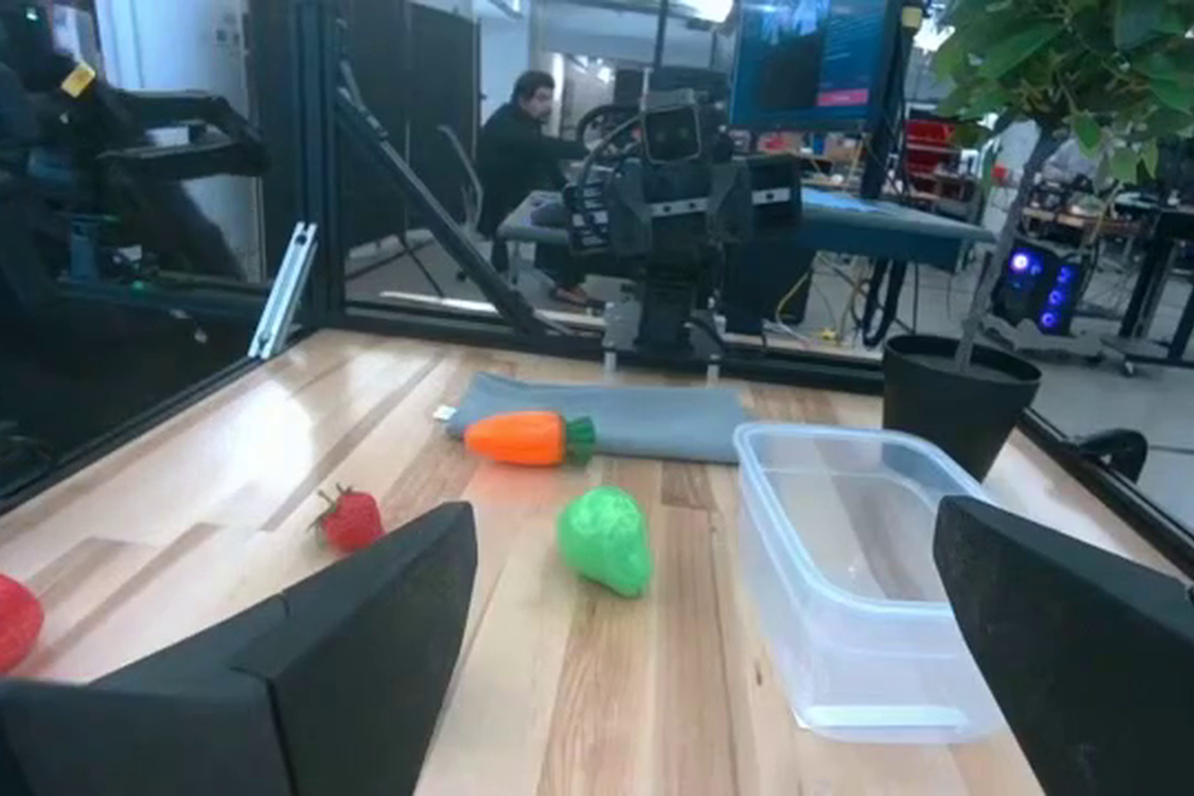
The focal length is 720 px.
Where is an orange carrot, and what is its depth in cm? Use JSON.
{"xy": [520, 438], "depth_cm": 50.5}
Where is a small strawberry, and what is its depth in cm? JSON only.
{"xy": [350, 522], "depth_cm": 38.9}
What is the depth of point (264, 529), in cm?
40.8
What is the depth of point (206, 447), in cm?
49.1
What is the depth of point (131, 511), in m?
0.41
